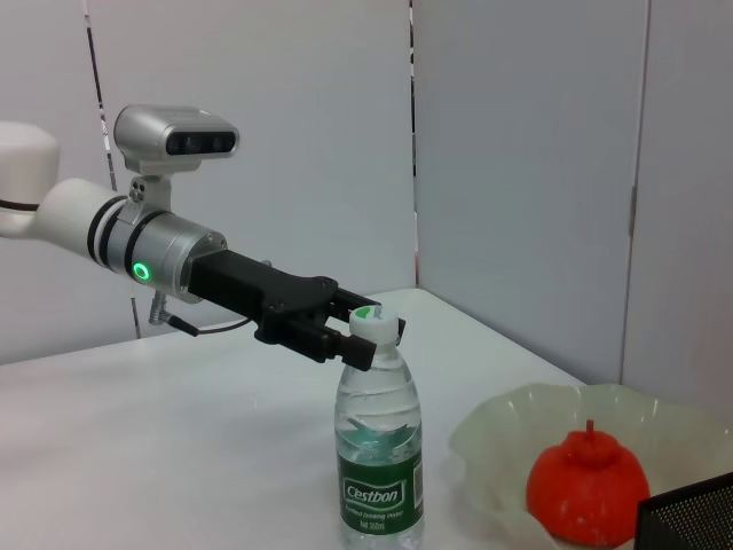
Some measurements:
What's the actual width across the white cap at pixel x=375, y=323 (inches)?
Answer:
1.2 in
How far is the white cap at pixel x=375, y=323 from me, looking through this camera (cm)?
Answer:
43.9 cm
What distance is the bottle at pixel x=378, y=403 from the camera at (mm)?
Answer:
448 mm
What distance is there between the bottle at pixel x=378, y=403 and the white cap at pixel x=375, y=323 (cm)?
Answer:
5.3 cm
